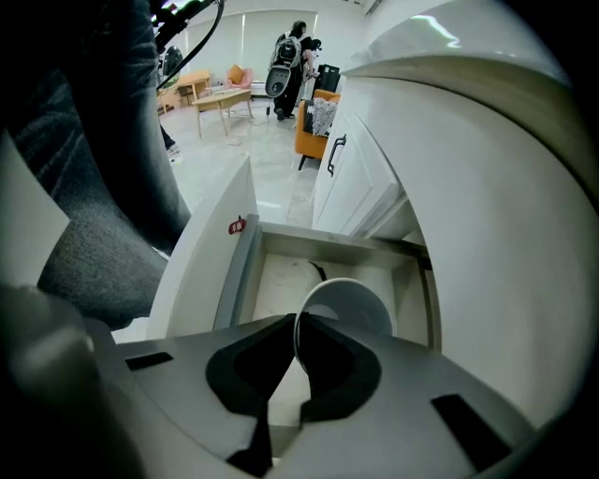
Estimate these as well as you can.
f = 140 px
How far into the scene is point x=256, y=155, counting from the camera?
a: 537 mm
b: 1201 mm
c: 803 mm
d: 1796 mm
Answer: b
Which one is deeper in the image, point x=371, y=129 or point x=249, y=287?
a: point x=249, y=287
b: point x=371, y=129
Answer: b
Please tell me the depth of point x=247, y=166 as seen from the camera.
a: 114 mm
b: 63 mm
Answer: a
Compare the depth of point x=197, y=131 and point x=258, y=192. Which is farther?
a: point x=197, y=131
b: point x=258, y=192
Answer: a
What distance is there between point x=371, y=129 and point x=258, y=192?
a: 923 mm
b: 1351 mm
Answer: a
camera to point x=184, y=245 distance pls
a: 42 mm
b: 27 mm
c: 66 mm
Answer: c
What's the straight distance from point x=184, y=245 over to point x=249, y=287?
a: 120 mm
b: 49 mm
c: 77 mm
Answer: c
